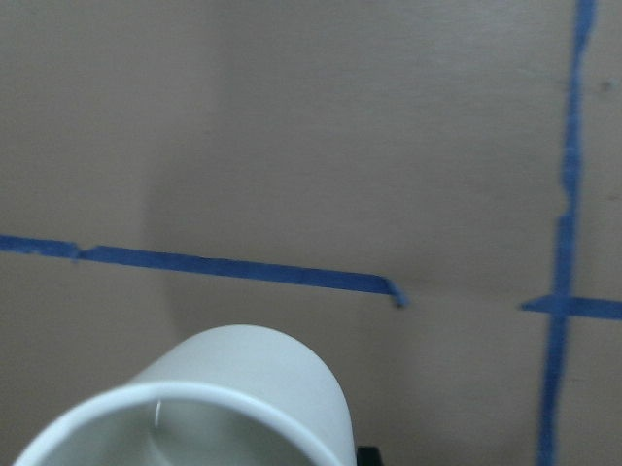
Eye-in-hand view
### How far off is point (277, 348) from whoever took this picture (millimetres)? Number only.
154

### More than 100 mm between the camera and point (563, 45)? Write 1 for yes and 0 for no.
1

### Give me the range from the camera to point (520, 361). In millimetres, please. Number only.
233

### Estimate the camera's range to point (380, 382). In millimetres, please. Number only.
243

